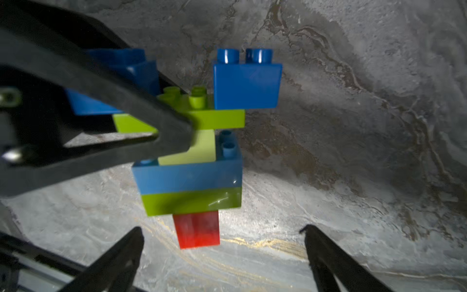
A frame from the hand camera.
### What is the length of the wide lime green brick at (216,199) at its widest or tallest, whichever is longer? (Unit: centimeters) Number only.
6.2

